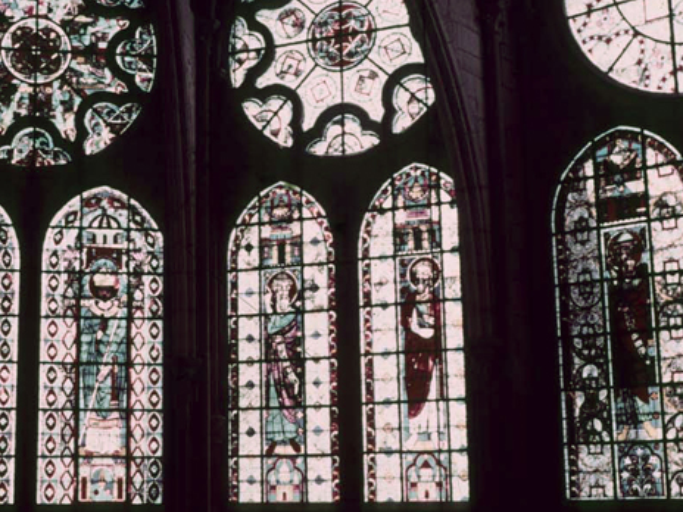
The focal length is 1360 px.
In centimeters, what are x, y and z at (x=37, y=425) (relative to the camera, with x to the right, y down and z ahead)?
(-302, 169, 1345)

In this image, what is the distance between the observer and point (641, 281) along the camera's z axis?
1276 cm

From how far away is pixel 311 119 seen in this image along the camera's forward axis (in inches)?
569

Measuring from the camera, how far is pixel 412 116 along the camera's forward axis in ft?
46.1

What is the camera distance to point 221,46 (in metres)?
14.6

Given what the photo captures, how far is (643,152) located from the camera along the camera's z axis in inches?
512

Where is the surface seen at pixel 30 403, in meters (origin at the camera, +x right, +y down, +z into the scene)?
(-3.09, 1.47, 13.44)

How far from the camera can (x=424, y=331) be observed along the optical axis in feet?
44.4

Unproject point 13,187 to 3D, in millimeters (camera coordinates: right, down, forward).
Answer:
(-3397, -708, 13967)

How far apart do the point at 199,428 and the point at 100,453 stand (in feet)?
4.05

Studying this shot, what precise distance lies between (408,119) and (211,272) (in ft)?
8.45

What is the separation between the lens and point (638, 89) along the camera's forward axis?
1315cm

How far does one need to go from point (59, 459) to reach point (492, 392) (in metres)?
4.34

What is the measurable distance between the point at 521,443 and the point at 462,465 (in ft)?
2.48

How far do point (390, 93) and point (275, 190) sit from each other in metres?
1.57

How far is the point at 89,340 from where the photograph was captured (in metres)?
13.8

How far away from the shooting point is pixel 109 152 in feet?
46.9

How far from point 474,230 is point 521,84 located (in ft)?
5.74
